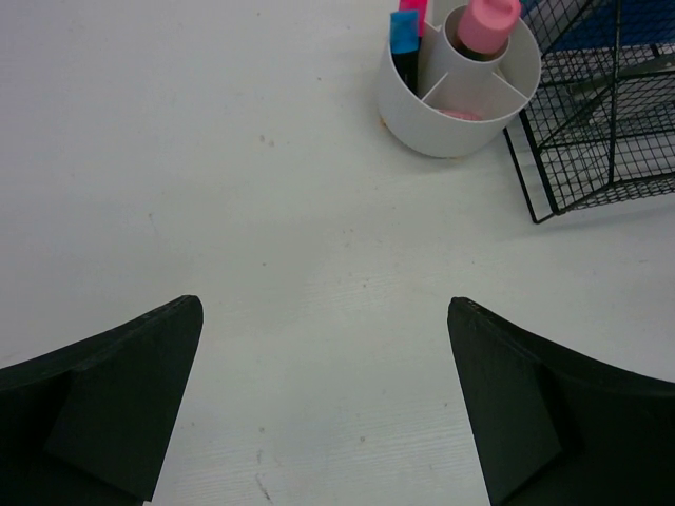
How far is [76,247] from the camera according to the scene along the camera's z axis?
15.50 inches

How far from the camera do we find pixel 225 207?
41.8 centimetres

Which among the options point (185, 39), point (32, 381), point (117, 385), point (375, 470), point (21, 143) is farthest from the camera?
point (185, 39)

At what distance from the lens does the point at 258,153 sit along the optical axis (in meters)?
0.436

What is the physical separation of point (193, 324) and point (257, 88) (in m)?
0.378

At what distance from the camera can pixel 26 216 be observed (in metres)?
0.396

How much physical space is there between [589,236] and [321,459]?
368mm

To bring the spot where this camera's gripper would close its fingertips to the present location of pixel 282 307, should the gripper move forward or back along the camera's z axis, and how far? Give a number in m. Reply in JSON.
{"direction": "forward", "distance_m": 0.251}

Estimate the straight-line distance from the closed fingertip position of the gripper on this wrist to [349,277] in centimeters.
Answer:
26.6

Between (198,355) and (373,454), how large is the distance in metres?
0.186

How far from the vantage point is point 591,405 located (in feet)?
0.215

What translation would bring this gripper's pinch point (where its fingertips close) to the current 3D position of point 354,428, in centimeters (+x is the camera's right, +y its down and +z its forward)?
(1.9, 14.2, 23.2)

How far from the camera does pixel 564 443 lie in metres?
0.074

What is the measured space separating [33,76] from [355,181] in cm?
35.9

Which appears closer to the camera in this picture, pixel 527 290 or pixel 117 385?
pixel 117 385

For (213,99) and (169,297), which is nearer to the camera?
(169,297)

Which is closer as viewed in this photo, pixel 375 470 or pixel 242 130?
pixel 375 470

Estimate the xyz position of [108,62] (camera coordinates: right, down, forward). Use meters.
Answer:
(-0.253, -0.213, 0.443)

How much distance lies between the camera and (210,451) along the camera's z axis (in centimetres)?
36.4

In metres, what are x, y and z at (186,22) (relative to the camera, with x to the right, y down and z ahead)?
(-0.176, -0.269, 0.465)

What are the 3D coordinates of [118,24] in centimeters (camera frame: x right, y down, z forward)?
(-24.8, -26.1, 45.5)

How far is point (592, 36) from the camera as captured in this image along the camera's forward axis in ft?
1.405

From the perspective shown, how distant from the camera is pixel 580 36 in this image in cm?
42.6

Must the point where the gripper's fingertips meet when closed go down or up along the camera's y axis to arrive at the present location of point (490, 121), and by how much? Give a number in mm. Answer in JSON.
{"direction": "up", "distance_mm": 139}

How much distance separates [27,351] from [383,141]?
0.402m

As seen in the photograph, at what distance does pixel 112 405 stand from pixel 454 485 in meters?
0.371

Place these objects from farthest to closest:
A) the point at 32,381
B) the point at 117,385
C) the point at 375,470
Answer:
the point at 375,470 → the point at 117,385 → the point at 32,381
